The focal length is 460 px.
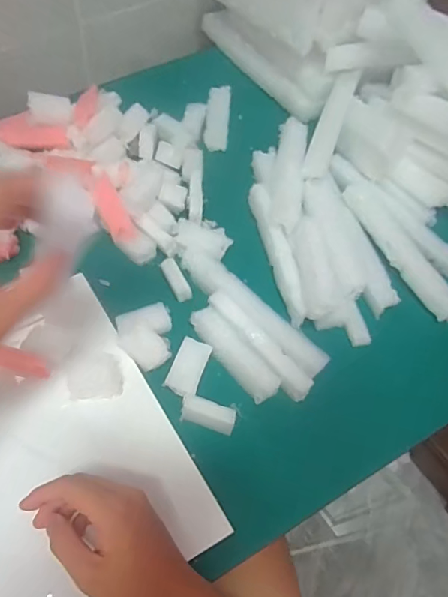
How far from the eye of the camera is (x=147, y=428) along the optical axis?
406mm

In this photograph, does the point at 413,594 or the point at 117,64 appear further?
the point at 413,594

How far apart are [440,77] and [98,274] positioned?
0.414 m

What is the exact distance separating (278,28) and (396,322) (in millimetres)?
383

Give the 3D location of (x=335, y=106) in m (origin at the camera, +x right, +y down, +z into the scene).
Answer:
(0.127, -0.219, 0.588)

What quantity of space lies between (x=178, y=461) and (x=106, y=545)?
0.345 feet

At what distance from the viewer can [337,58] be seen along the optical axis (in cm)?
61.8

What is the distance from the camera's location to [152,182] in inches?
20.20

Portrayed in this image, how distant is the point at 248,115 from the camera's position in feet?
2.177

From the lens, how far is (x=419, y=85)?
1.787ft

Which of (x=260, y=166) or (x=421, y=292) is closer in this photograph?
(x=421, y=292)

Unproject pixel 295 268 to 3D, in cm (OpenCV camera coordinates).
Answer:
(7.2, -2.8, 49.6)

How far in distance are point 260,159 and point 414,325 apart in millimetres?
266

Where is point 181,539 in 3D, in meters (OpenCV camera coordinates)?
(-0.034, 0.199, 0.357)

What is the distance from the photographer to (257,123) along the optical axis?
25.86 inches

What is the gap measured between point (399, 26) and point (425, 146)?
118mm

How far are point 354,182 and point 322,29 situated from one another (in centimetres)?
19.4

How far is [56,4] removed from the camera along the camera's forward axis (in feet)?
2.033

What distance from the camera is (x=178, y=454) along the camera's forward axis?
39.3cm

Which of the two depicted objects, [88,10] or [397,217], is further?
[88,10]

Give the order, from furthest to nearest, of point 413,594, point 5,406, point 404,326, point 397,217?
1. point 413,594
2. point 397,217
3. point 404,326
4. point 5,406

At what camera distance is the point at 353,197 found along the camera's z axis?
55.5 centimetres

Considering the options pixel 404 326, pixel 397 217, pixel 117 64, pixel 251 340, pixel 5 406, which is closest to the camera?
pixel 5 406
